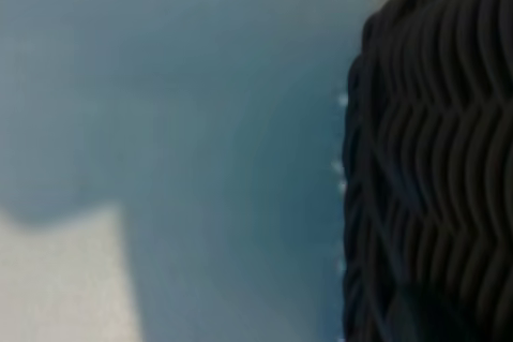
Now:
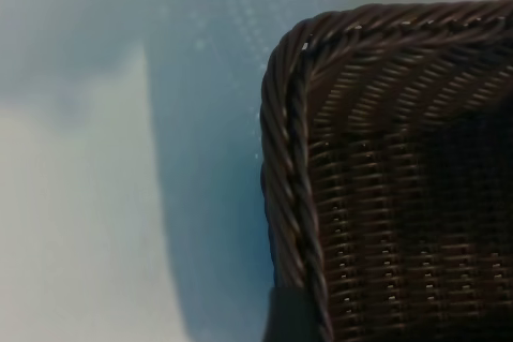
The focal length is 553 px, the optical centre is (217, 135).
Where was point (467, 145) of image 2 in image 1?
out of view
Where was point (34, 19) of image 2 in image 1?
out of view
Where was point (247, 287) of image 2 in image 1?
[319, 272]
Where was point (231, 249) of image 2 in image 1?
[299, 206]
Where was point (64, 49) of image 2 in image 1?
out of view
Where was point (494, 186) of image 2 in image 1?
out of view
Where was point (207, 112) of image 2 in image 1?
out of view
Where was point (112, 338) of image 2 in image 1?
out of view
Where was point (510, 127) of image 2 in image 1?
out of view
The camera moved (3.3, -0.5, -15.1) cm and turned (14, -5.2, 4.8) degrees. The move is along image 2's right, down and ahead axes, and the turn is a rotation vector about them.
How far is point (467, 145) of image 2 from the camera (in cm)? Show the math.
In image 1: out of view, so can't triangulate
Depth by eye ≈ 33.8 cm
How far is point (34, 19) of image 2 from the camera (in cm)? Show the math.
In image 1: out of view, so can't triangulate
Depth by eye ≈ 28.4 cm
